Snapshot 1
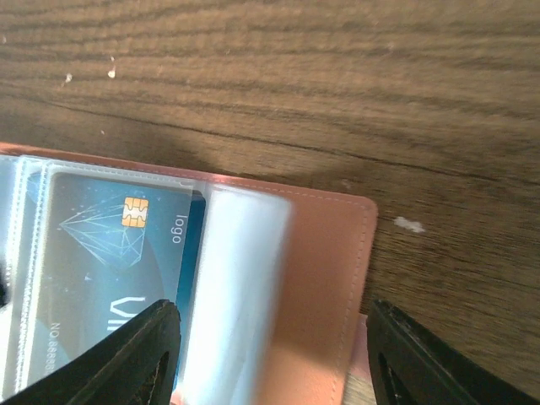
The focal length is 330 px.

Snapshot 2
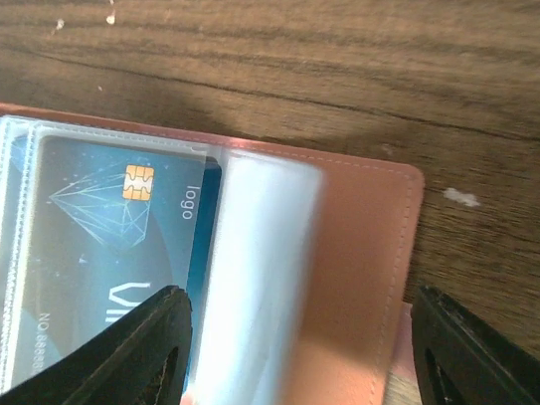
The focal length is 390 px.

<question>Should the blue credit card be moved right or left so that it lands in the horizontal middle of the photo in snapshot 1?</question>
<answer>right</answer>
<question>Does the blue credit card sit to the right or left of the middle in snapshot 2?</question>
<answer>left</answer>
